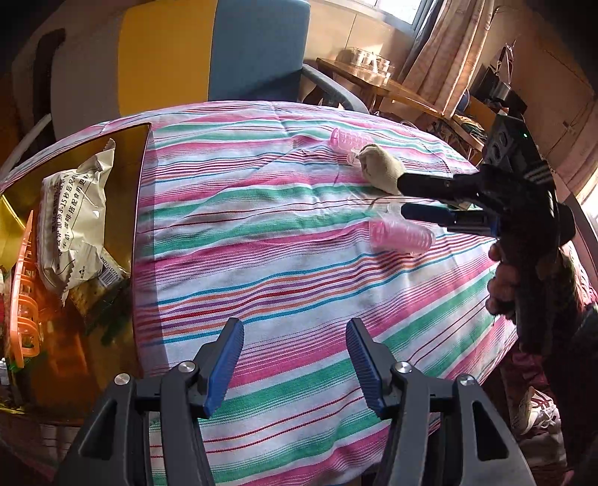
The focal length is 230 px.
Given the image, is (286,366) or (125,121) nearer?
(286,366)

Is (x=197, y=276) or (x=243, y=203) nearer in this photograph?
(x=197, y=276)

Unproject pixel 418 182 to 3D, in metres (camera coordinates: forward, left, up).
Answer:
(0.152, -0.096, 0.061)

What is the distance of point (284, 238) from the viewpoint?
203 mm

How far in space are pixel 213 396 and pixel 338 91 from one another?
76.5 centimetres

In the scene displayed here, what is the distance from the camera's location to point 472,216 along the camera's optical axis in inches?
7.04

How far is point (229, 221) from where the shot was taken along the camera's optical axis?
0.200m

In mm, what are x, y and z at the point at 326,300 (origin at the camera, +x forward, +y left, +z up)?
(178, -26, -30)

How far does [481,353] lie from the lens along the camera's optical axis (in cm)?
17.5

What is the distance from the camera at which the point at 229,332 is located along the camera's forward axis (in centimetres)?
10.1

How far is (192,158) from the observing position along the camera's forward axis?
0.241m

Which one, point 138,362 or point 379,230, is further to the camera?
point 379,230

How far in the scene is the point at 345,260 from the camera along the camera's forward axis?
0.669ft

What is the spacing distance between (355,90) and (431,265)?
1184mm

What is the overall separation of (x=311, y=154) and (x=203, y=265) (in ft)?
0.687

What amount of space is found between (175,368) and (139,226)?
0.100 m

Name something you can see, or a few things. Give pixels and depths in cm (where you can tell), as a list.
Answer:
- gold-lined box (122, 212): 18.0 cm
- white snack packet (75, 221)
- wooden side table (378, 82): 71.8 cm

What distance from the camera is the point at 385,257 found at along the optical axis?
0.214 m
